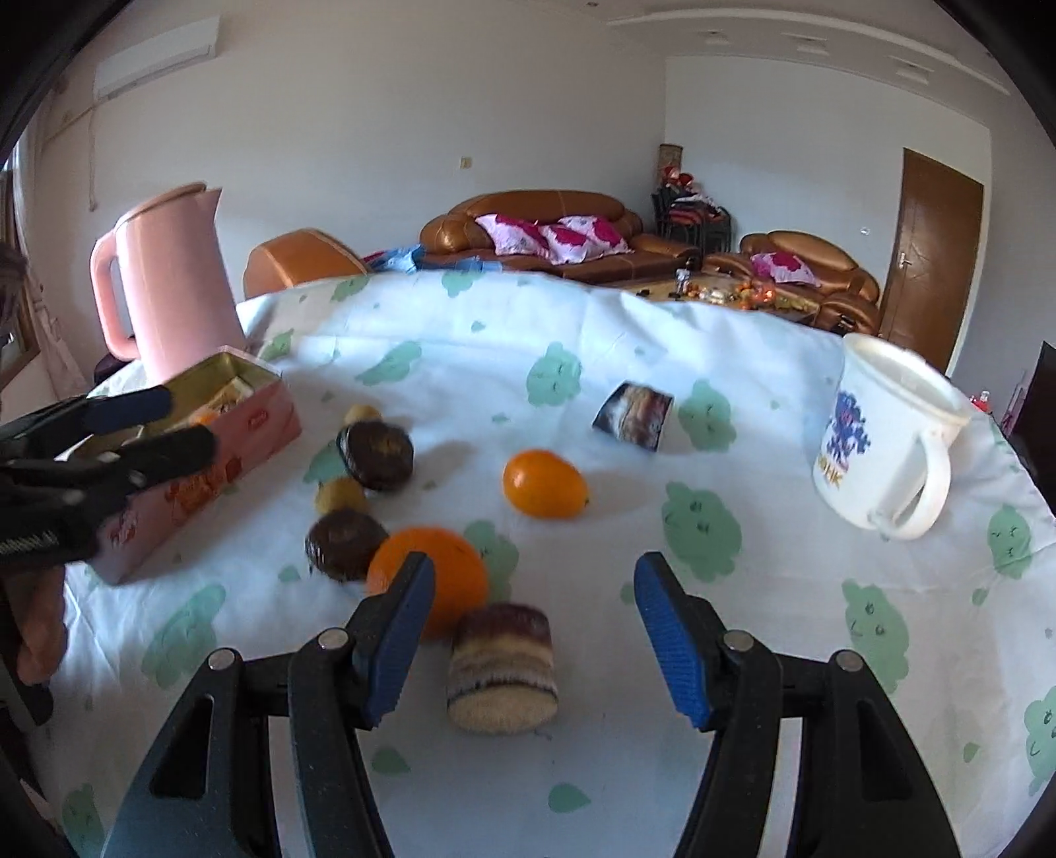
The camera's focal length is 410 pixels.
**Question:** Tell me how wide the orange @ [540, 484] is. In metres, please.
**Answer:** It's about 0.040 metres across.

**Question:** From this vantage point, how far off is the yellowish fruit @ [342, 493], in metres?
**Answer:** I'd say 0.187 metres.

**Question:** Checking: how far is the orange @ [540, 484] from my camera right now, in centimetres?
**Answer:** About 18.9 centimetres from the camera.

